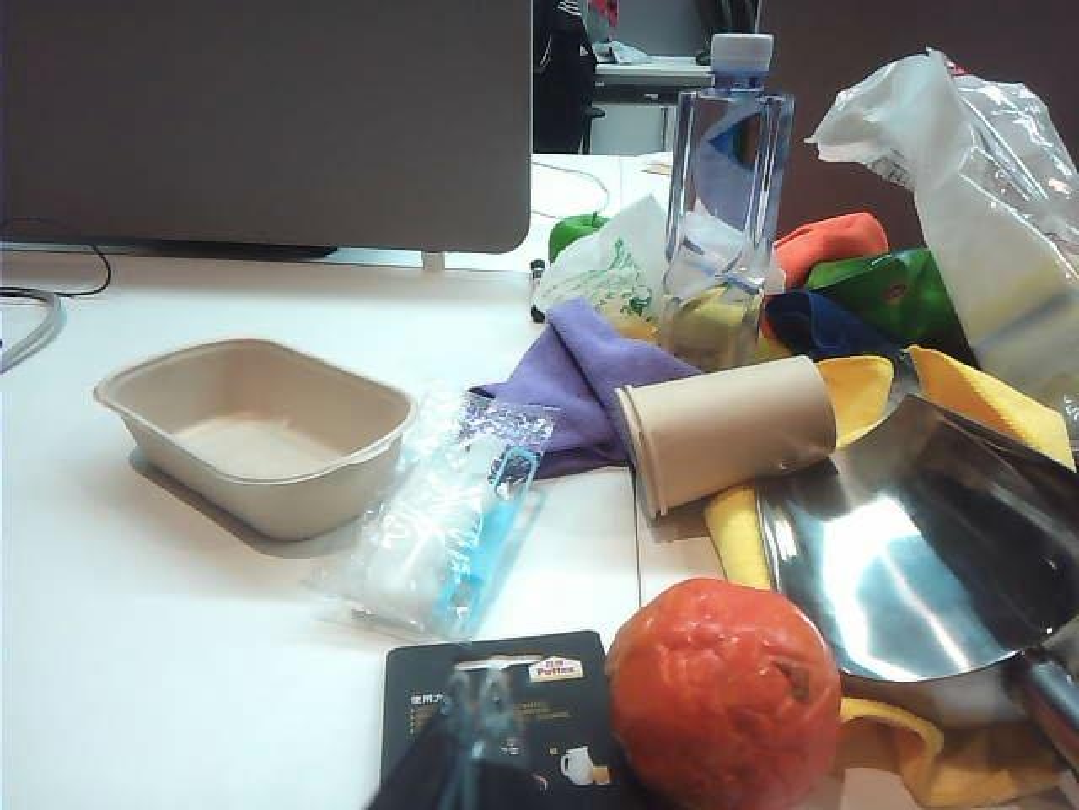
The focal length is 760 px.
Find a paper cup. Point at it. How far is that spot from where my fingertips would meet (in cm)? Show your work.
Where the fingertips would meet: at (479, 703), depth ≈ 11.4 cm
Paper cup: at (705, 434), depth ≈ 36.8 cm
Forward = object depth − fingertip depth = 36.8 − 11.4 = 25.4 cm
Right of the fingertips ≈ 8.5 cm
Down from the fingertips ≈ -3.1 cm
Distance = √(forward² + right² + down²) = √(25.4² + 8.5² + (-3.1)²) = 27.0 cm
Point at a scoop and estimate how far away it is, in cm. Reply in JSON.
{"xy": [923, 544], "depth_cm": 32.0}
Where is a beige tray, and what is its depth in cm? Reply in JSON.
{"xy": [282, 437], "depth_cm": 47.1}
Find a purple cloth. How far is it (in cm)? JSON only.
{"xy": [570, 372], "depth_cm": 47.2}
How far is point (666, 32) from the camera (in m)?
3.411
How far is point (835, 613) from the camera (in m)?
0.307
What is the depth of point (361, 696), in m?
0.304
